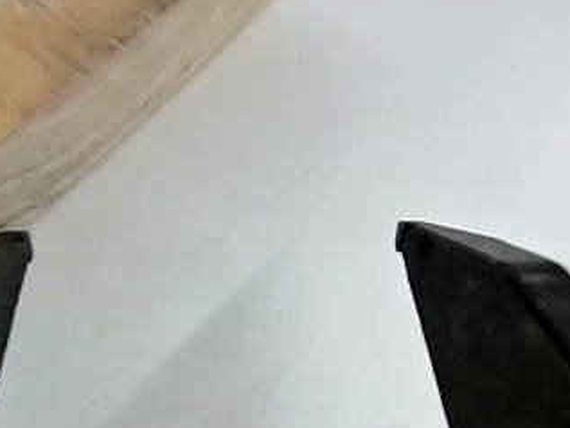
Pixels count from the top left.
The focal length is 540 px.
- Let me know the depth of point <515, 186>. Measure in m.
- Around 0.160 m
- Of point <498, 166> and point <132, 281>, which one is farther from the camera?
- Point <498, 166>
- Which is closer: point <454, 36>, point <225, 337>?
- Point <225, 337>
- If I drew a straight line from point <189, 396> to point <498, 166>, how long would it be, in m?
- Around 0.106 m
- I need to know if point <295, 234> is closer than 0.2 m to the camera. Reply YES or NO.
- YES
